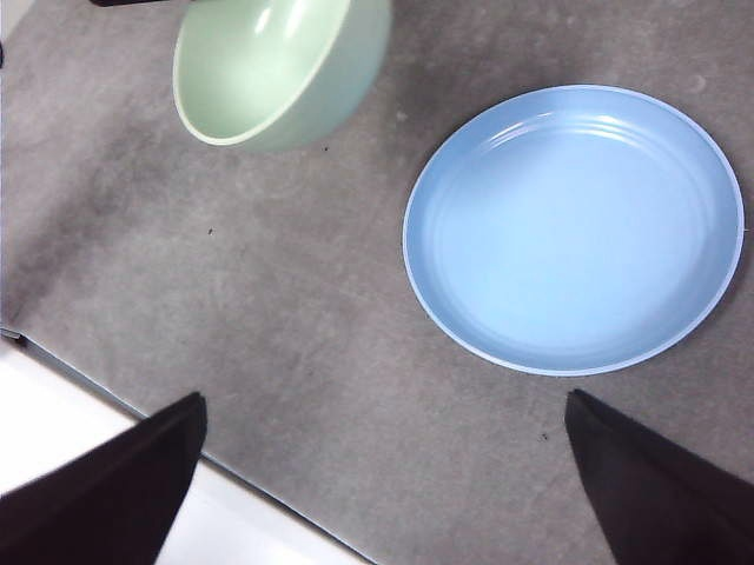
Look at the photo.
In the photo, the bowl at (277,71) is found to the left of the gripper.
Straight-line range from the fingertips to the plate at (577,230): 0.26 meters.
